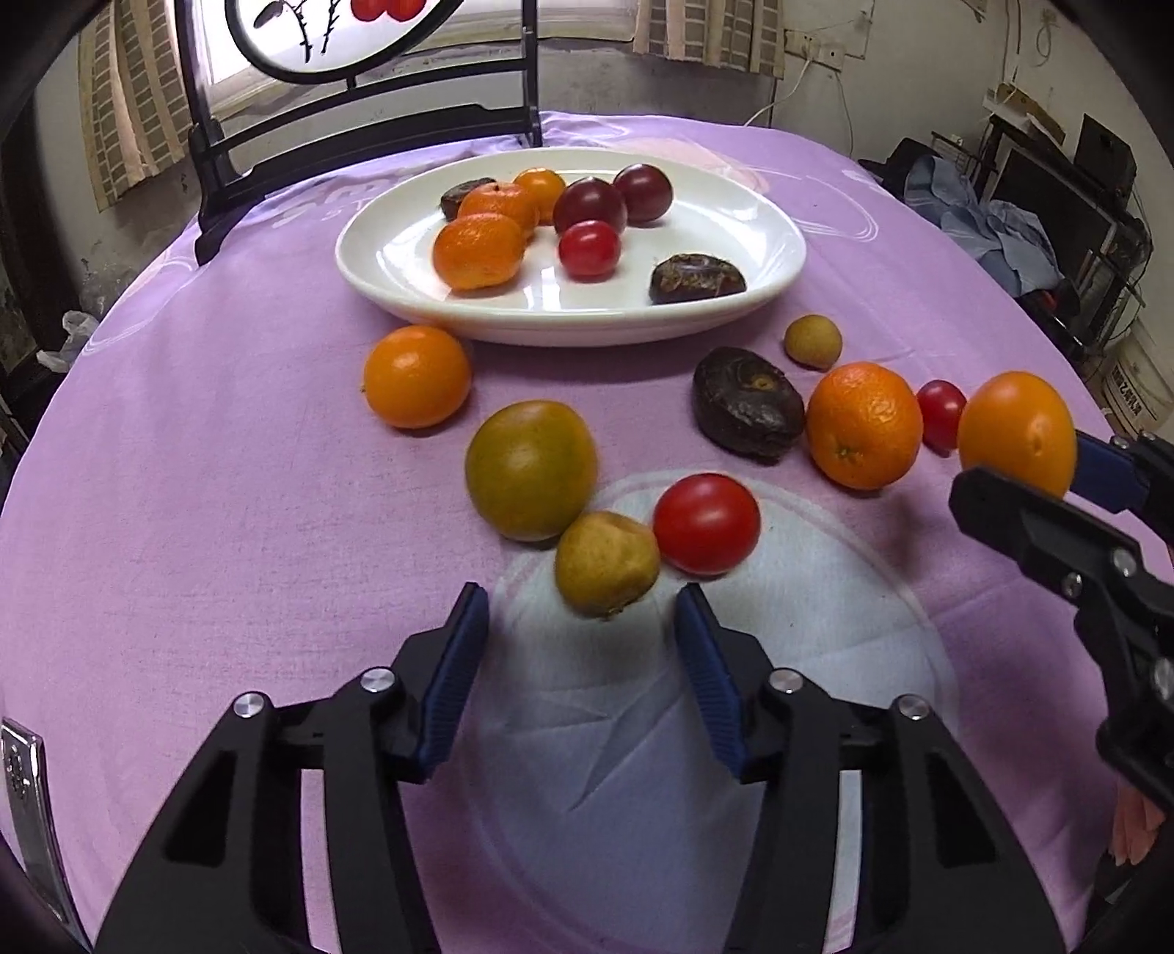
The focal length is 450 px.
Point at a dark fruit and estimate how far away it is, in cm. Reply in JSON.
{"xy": [748, 409], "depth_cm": 14.1}
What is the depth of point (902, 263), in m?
0.255
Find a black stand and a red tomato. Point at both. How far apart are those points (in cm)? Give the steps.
Black stand: pixel (462, 120), depth ≈ 31.8 cm
Red tomato: pixel (706, 521), depth ≈ 11.5 cm
Difference in the image plane ≈ 38.5 cm
Depth difference = 31.8 − 11.5 = 20.3 cm
Straight-line distance = √(difference in the image plane² + depth difference²) = √(38.5² + 20.3²) = 43.5 cm
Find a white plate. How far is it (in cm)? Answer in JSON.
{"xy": [715, 216], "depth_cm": 25.3}
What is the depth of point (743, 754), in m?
0.062
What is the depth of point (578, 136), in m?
0.376
